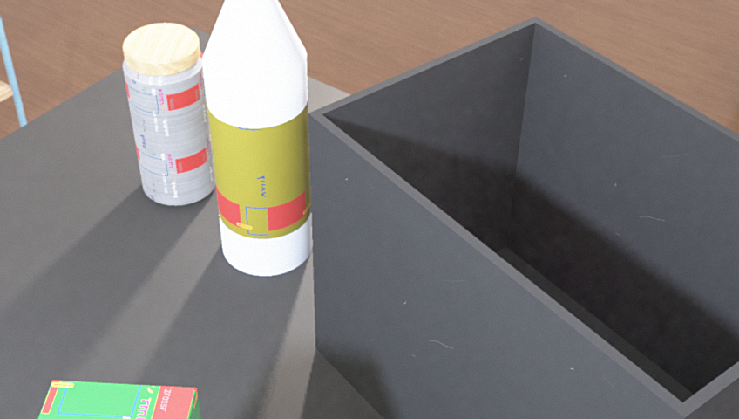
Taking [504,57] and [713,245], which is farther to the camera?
[504,57]

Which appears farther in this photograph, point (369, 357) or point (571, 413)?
point (369, 357)

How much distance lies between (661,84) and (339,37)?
784 millimetres

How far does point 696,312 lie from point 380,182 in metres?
0.264

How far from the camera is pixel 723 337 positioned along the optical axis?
0.722 metres

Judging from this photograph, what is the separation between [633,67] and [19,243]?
1.903 m

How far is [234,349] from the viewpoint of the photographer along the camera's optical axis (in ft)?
2.634

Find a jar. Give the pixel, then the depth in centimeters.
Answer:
[169,113], 85.8 centimeters

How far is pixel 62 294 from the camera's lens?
845 millimetres

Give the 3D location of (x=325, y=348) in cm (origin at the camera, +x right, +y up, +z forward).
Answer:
(-3.3, -10.5, 78.9)

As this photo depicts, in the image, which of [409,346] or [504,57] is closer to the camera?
[409,346]

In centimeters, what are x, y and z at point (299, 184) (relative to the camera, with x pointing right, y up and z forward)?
(-5.5, 1.9, 82.2)

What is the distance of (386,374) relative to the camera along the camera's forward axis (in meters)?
0.721

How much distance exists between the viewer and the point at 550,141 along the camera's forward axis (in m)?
0.788

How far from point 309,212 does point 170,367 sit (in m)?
0.169

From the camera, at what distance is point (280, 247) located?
33.38 inches

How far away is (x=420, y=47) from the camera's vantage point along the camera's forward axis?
101.09 inches

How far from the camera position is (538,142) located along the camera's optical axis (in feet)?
2.625
